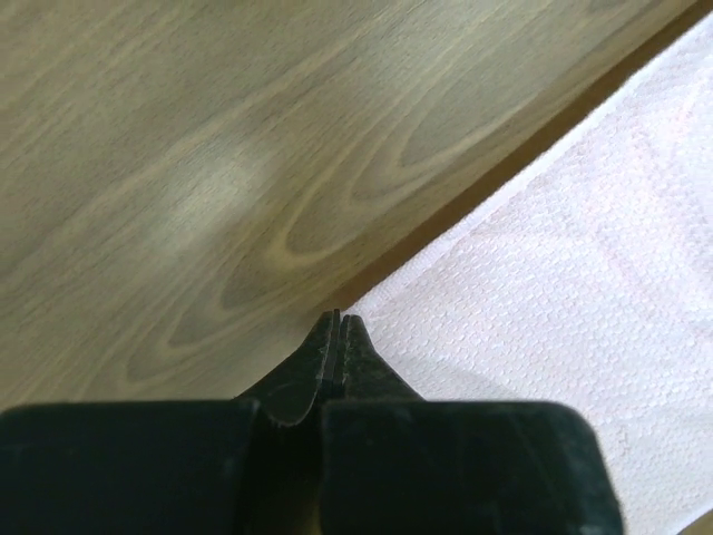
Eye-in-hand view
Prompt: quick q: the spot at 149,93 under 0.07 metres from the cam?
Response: no

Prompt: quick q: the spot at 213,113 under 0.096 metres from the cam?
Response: no

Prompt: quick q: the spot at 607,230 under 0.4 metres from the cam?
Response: yes

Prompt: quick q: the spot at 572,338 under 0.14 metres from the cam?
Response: no

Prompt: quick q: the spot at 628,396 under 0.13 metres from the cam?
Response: no

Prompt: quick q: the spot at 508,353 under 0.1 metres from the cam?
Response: no

